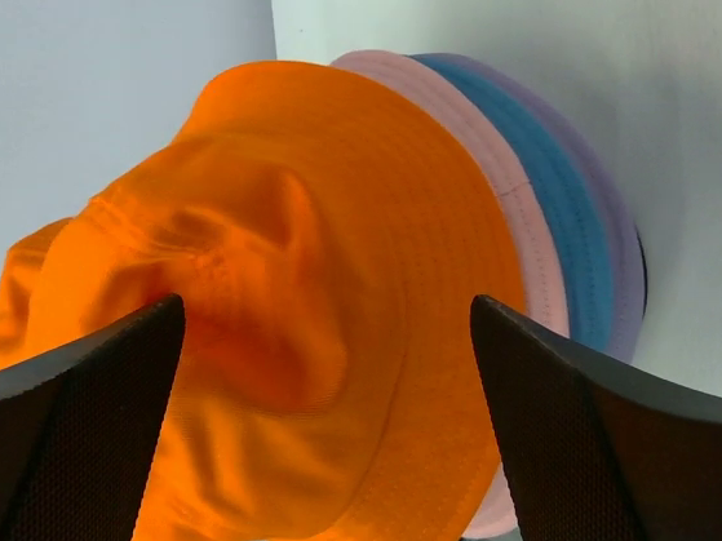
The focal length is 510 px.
[INFO] fingertip-to-orange hat seen at (302,324) distance: 1.4 centimeters
